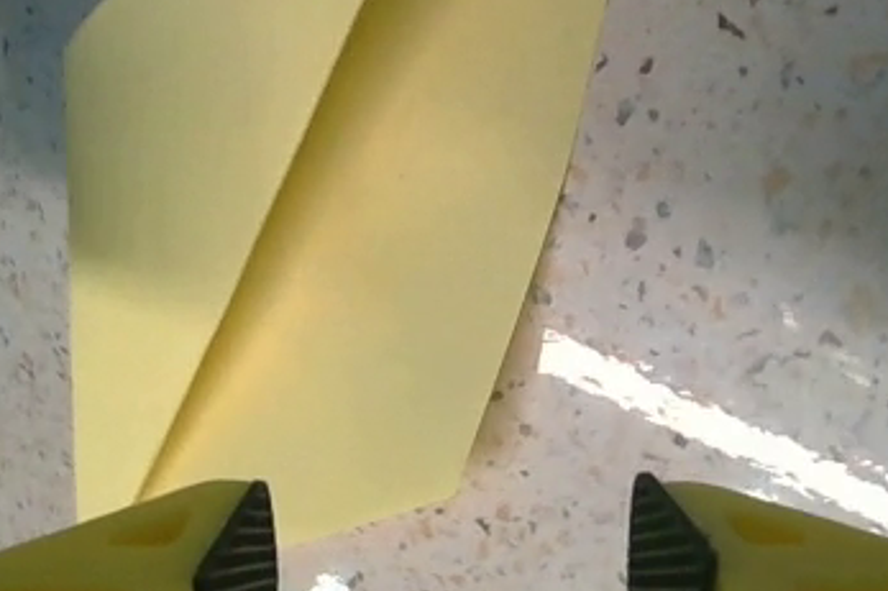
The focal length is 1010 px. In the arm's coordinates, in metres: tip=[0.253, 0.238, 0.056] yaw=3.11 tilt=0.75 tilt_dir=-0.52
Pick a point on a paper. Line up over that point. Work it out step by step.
Paper: pixel (295, 313)
Spot straight below the gripper: (693, 381)
Error right in the image ~ -0.070 m
Error up in the image ~ -0.002 m
Image right, in the arm's axes = (cos(yaw), sin(yaw)) = (cos(3.11), sin(3.11)) = (-1.000, 0.032)
Image up, in the arm's axes = (-sin(yaw), cos(yaw)) = (-0.032, -1.000)
Move = error right * image right + error up * image up = -0.070 * (-1.000, 0.032) + (-0.002) * (-0.032, -1.000) = (0.070, 0.000) m
Target = tip + move = (0.253, 0.238) + (0.070, 0.000) = (0.323, 0.238) m
Length of the move = sqrt(0.070**2 + 0.000**2) = 0.070 m
Lined up already (within 0.02 m)? 0.070 >= 0.02, so no
